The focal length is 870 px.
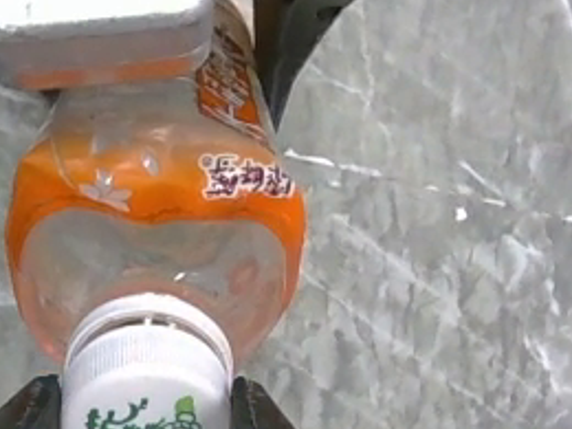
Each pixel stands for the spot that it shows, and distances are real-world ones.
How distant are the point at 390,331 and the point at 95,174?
0.242 m

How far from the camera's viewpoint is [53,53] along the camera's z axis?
0.144 meters

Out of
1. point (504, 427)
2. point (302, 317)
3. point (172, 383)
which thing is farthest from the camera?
point (504, 427)

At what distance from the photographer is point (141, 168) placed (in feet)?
0.597

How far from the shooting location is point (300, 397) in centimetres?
38.7

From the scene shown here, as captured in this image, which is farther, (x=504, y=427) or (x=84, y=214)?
(x=504, y=427)

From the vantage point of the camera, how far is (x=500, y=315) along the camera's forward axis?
413mm

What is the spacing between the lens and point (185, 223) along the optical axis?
18.2 centimetres

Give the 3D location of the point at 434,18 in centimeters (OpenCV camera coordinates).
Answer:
(6.4, -8.5, 39.9)

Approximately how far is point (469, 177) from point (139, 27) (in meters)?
0.286

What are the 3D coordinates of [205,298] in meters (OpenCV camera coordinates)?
(-0.017, 0.018, 0.180)

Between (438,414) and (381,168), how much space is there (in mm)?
117

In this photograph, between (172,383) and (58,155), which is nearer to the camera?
(172,383)

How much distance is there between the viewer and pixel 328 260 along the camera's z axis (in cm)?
38.9

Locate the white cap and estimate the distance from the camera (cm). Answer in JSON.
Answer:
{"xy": [141, 405], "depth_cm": 13.9}

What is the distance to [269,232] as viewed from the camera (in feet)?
0.636

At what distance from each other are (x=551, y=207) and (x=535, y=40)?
0.076 meters

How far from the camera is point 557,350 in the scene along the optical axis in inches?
16.60
